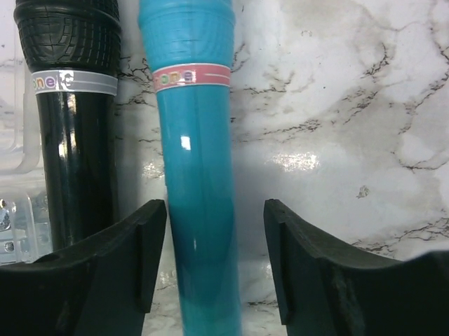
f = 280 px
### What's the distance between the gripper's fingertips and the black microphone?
I'd put it at 10.4 centimetres.

